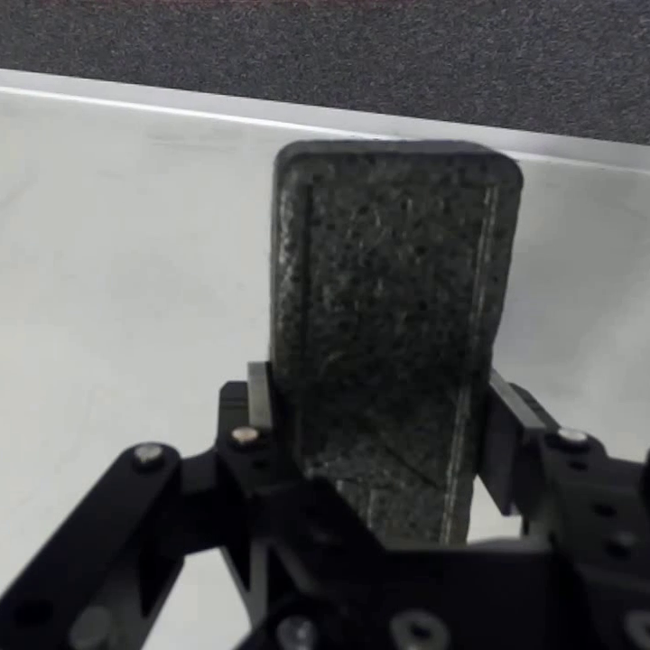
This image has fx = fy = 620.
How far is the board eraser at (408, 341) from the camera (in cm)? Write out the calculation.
True span ≈ 5.2 cm
Edge pixels: (271, 335), (492, 346)
Apparent span = √((492 - 271)² + (346 - 335)²) = 221 px
Depth = focal length × true span / apparent span = 620 × 5.2 / 221 = 14.6 cm
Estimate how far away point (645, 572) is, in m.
0.084
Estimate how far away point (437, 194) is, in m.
0.135
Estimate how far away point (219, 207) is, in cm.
36.4
